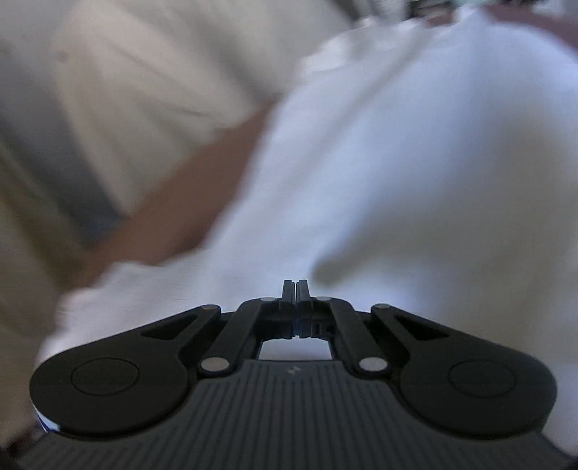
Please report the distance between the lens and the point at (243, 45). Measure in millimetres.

542

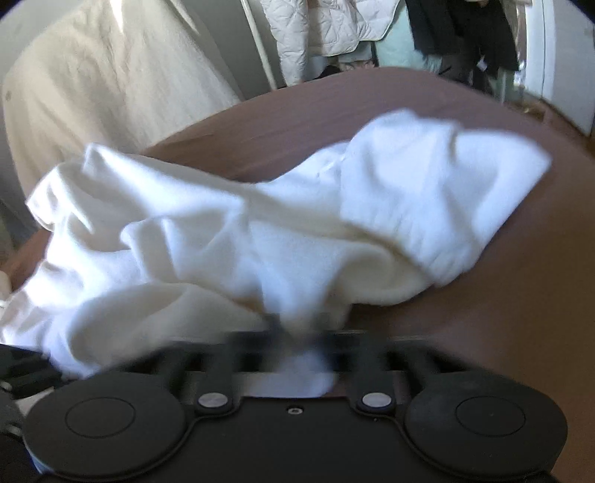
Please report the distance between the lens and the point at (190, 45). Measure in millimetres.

555

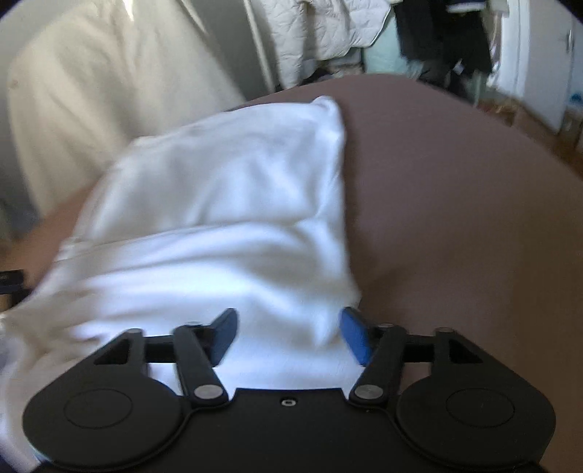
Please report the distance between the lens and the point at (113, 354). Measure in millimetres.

73

